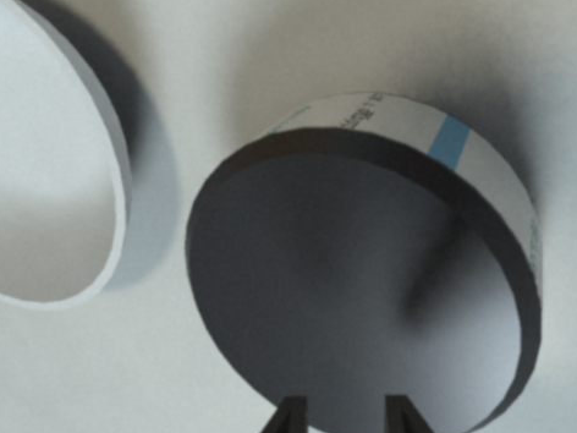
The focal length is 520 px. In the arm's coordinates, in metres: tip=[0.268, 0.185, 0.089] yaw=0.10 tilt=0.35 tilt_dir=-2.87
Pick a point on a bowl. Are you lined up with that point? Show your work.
Bowl: at (32, 158)
Going straight down, the gripper lands at: (370, 354)
Gap right in the image ~ -0.129 m
Gap up in the image ~ 0.017 m
Image right, in the arm's axes = (cos(yaw), sin(yaw)) = (cos(0.10), sin(0.10)) = (0.995, 0.100)
Image up, in the arm's axes = (-sin(yaw), cos(yaw)) = (-0.100, 0.995)
Move = gap right * image right + gap up * image up = -0.129 * (0.995, 0.100) + 0.017 * (-0.100, 0.995) = (-0.130, 0.004) m
Target = tip + move = (0.268, 0.185) + (-0.130, 0.004) = (0.138, 0.189) m
Length of the move = sqrt((-0.130)**2 + 0.004**2) = 0.130 m
Lined up (within 0.02 m)? 0.130 >= 0.02, so no
